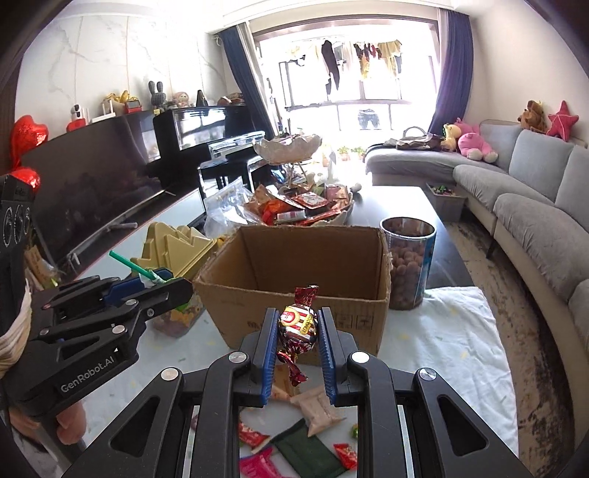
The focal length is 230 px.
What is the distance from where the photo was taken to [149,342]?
354 mm

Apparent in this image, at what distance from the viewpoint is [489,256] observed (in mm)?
975

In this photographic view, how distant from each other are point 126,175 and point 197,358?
5.508 ft

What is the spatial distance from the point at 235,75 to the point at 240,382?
3058mm

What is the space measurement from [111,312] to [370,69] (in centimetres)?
361.5

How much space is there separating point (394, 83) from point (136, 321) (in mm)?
3972

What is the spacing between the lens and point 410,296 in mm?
343

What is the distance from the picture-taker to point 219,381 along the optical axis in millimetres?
62

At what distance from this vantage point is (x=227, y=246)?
1.106 feet

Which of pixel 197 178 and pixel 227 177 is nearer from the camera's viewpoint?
pixel 197 178

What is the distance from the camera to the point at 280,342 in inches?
4.23

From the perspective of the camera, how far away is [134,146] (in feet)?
4.263

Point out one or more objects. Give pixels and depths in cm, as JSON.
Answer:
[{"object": "open brown cardboard box", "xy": [306, 265], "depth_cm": 37.6}]

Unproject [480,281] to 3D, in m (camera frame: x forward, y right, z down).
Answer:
(0.860, 0.913, 0.141)

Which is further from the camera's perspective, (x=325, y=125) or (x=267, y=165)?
(x=325, y=125)

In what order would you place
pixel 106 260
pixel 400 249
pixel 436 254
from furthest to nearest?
pixel 106 260, pixel 436 254, pixel 400 249

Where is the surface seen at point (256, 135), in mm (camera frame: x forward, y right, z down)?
(2163, -441, -1258)

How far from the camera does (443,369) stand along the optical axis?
9.65 inches
